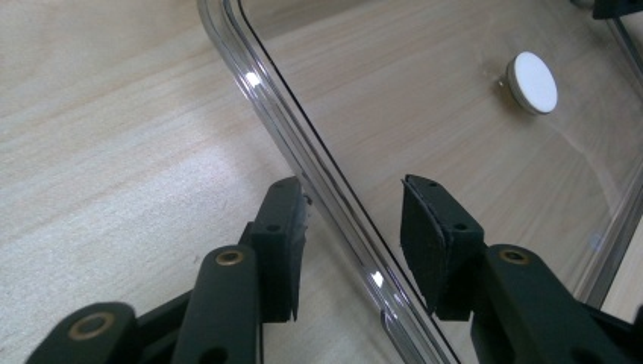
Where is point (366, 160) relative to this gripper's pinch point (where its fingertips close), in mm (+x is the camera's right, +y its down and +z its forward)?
(8, -16, 24)

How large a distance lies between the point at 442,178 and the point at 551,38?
0.577 ft

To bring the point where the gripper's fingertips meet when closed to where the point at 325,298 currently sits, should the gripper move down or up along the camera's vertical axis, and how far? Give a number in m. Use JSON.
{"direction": "down", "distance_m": 0.033}

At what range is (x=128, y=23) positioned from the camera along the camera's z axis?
11.3cm

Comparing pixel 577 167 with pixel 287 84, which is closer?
pixel 287 84

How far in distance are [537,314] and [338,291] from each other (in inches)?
2.77

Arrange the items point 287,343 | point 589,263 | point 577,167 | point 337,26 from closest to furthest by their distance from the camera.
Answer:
point 287,343 < point 337,26 < point 589,263 < point 577,167

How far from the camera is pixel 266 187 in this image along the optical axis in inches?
4.55

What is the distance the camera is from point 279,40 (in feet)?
0.451

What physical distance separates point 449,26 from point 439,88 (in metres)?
0.050

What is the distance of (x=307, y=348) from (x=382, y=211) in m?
0.058

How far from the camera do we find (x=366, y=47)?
15.7 cm

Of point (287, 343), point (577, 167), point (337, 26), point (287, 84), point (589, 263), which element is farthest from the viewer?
point (577, 167)

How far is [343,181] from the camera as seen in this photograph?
12.9cm

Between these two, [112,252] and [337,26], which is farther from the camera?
[337,26]

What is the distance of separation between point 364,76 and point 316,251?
0.084m

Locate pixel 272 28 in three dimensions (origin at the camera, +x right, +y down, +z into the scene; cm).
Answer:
(-2.0, -6.5, 13.8)

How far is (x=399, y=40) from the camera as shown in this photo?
0.169 metres

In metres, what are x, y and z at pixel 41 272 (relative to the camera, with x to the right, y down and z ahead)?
(-0.072, 0.023, 0.084)

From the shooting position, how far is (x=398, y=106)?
0.154 m

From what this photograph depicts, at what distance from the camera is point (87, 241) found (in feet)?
0.295

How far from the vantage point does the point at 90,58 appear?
104mm

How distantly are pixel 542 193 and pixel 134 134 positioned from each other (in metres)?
0.196

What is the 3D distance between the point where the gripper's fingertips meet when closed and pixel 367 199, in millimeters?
20

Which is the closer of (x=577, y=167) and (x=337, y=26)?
(x=337, y=26)

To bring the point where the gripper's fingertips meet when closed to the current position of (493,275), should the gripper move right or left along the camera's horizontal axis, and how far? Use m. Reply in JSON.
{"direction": "right", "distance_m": 0.023}

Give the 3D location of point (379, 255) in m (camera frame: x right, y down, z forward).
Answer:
(0.020, 0.025, 0.109)
